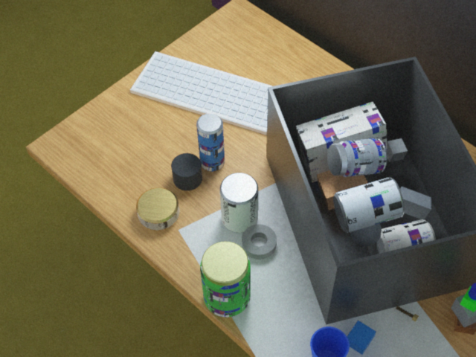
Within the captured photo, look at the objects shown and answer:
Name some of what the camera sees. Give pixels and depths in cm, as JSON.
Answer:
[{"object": "keyboard", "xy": [204, 91], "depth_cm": 167.6}, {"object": "block", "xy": [416, 203], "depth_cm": 140.5}]

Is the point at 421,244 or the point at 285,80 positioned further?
the point at 285,80

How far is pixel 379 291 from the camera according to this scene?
1.305 metres

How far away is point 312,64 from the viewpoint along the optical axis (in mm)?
1743

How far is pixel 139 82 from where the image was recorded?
1.694 metres

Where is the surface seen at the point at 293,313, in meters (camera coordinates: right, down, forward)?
(0.103, 0.251, 1.379)

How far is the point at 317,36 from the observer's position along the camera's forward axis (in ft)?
5.902

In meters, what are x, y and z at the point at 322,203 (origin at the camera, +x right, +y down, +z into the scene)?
(0.172, 0.051, 1.515)

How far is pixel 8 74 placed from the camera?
9.490 ft

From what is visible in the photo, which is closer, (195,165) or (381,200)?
(381,200)

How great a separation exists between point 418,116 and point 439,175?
12.7cm

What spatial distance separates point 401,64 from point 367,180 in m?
0.252

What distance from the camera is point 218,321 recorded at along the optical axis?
1374 millimetres

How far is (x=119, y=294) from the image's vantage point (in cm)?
234.2

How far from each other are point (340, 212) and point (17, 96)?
1863 mm

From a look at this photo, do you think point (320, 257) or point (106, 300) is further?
point (106, 300)

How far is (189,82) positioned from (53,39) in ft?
4.895

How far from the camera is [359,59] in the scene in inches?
68.38
